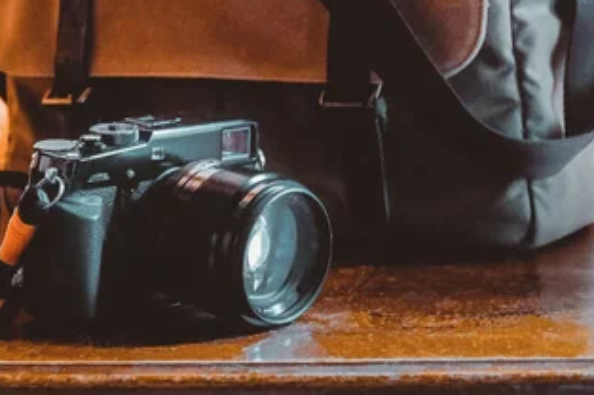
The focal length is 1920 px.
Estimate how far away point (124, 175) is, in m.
0.98
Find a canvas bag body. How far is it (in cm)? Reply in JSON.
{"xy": [274, 21], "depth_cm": 109.6}
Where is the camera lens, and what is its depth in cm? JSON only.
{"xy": [238, 242], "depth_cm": 94.2}
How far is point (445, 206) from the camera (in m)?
1.08
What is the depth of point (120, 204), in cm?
97.8
